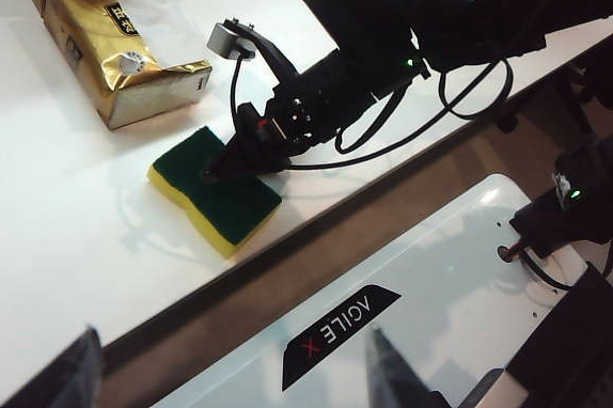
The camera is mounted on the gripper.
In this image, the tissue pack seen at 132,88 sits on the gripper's left.
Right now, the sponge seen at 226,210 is 32.4 cm from the gripper tips.
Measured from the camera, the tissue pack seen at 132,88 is 41.9 cm away.
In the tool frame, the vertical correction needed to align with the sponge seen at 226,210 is 16.6 cm down.
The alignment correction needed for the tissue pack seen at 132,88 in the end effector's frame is 12.1 cm left and 7.5 cm down.
